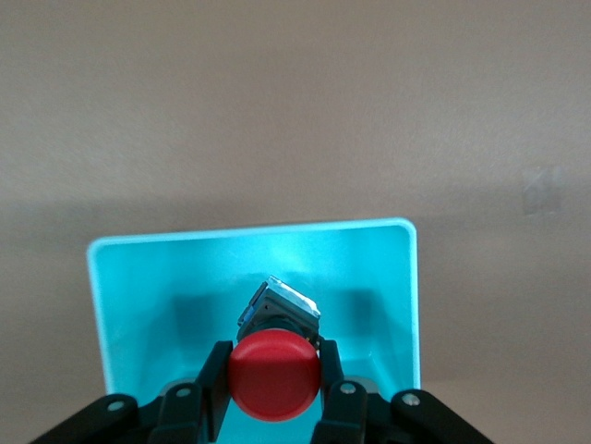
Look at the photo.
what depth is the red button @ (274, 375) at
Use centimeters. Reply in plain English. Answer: The red button @ (274, 375) lies at roughly 14.1 cm from the camera.
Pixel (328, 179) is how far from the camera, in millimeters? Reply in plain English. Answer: The depth of pixel (328, 179) is 220 mm.
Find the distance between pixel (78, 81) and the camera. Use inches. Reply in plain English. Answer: From the lens, pixel (78, 81) is about 8.3 in away.
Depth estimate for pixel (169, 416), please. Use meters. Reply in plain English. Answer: The estimated depth of pixel (169, 416) from the camera is 0.101 m.
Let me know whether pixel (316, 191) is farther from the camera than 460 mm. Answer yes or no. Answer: no
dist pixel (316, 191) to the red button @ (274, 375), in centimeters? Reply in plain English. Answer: The distance separating pixel (316, 191) and the red button @ (274, 375) is roughly 11.5 cm.
